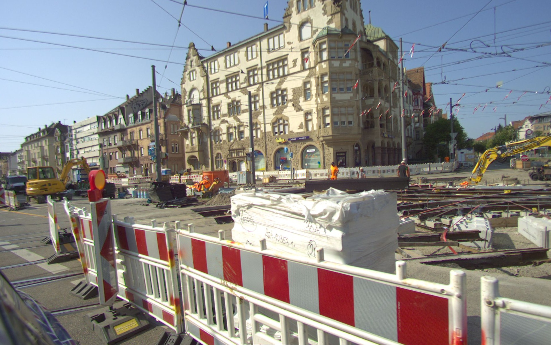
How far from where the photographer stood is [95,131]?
71.7m

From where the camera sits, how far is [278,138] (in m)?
36.8

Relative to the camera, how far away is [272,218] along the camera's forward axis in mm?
9956

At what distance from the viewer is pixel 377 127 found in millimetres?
34605

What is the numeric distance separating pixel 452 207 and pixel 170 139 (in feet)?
167

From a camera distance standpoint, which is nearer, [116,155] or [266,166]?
[266,166]

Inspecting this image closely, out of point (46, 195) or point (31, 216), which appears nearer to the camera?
point (31, 216)

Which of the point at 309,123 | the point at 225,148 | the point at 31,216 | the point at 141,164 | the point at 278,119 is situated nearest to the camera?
the point at 31,216

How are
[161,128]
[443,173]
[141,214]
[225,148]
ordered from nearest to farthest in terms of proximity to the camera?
[141,214] < [443,173] < [225,148] < [161,128]

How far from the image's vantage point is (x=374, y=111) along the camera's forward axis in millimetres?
34711

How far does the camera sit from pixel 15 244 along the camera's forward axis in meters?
8.16

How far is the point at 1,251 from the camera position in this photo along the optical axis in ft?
24.0

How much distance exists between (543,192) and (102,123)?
77167 millimetres

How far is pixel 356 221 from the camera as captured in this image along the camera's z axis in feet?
31.6

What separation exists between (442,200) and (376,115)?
25.3m

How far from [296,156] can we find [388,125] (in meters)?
13.9

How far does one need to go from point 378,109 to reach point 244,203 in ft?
91.8

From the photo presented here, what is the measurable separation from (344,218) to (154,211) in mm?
9134

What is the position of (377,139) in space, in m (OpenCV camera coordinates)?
(12.82, -3.72, 34.67)

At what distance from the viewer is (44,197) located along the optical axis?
1985 cm

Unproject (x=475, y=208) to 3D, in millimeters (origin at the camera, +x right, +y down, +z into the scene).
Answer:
(6394, 1134, 8980)

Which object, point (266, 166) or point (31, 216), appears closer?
point (31, 216)

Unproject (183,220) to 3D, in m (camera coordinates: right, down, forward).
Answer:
(-3.12, 1.69, 10.20)
